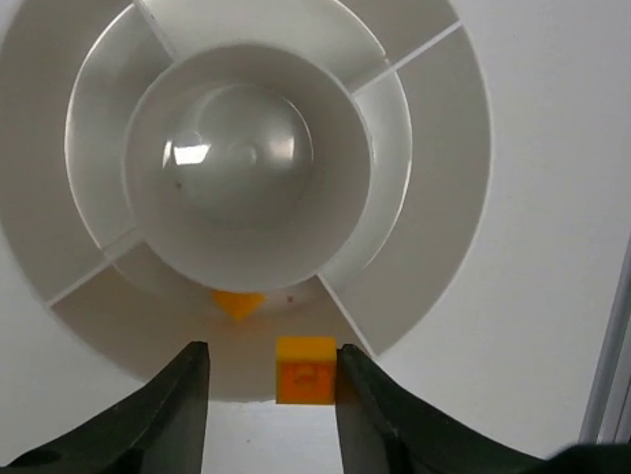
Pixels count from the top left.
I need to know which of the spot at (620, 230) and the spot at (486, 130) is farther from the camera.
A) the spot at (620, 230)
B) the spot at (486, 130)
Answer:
A
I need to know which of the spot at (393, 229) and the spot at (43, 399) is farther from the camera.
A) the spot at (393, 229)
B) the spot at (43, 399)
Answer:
B
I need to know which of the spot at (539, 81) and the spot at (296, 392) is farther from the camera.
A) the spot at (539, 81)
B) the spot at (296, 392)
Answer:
A
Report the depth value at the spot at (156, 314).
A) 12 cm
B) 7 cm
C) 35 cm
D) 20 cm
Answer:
D
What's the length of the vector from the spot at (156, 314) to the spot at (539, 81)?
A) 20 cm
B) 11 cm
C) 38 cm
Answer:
A
